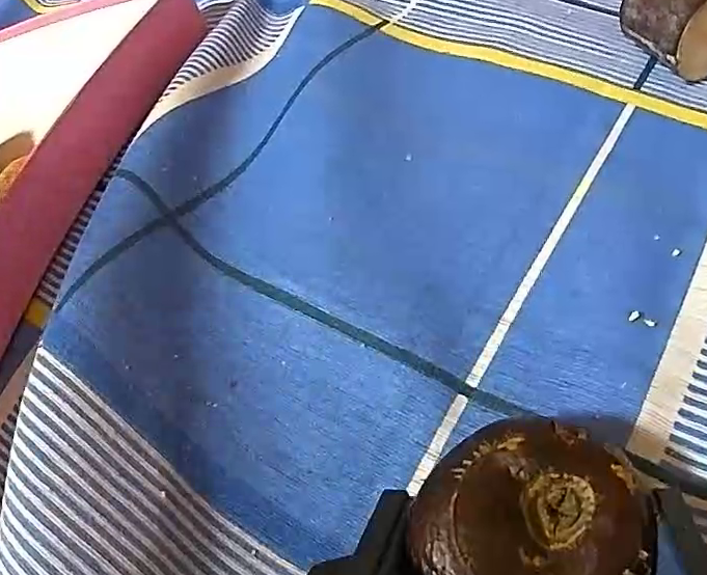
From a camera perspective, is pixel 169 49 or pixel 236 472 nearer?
pixel 236 472

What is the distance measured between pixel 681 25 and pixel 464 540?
0.509 feet

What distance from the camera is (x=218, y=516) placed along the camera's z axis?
0.429ft

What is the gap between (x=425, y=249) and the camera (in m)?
0.160

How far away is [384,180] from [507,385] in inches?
2.83

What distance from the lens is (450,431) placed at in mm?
131

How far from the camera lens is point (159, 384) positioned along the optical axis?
0.474 feet

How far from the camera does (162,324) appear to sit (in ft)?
0.497

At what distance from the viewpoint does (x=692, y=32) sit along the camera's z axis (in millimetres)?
160

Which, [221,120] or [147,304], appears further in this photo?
[221,120]

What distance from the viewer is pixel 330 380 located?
5.70 inches

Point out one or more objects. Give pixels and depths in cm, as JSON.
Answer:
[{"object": "checked cloth", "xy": [356, 193], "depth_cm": 17.6}, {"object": "dark brown fruit", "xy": [533, 538], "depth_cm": 9.4}]

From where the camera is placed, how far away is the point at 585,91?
182 millimetres

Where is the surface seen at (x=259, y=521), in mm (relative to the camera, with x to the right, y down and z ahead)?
(-22, 48, 129)

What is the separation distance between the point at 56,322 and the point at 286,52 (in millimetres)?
129

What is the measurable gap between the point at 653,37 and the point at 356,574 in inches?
6.75

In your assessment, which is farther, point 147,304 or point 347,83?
point 347,83

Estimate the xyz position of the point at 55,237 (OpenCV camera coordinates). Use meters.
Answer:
(-0.099, -0.017, 0.193)
